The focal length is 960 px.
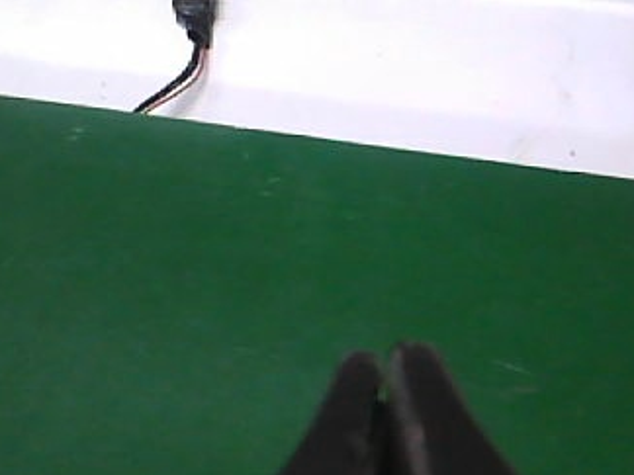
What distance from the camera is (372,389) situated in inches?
3.97

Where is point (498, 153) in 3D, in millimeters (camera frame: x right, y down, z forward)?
(84, -39, 442)

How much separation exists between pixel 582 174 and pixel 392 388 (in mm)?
267

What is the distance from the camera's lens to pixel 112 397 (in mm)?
324

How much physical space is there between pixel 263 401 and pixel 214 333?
0.030 meters

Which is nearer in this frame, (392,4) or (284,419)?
(284,419)

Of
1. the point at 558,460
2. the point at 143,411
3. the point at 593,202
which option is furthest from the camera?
the point at 593,202

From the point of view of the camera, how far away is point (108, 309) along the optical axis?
34.0 centimetres

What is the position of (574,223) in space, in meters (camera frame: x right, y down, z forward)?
(0.092, -0.005, 0.341)

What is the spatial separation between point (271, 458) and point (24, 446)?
0.078 meters

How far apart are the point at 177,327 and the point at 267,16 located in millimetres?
219

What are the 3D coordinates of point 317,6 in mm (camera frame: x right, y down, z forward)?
(0, -121, 499)

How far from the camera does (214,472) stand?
1.015 ft

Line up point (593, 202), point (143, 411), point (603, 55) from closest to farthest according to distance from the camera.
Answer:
1. point (143, 411)
2. point (593, 202)
3. point (603, 55)

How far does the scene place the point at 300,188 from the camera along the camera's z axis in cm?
35.8

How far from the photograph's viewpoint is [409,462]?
0.287 ft

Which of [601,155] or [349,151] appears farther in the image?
[601,155]

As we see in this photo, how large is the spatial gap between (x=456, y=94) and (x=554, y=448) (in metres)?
0.208

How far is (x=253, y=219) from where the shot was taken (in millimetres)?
353

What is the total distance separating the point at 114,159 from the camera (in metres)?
0.371

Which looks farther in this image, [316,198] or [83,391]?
[316,198]

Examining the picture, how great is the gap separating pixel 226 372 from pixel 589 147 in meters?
0.212

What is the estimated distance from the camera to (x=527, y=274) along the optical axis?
33.3 centimetres
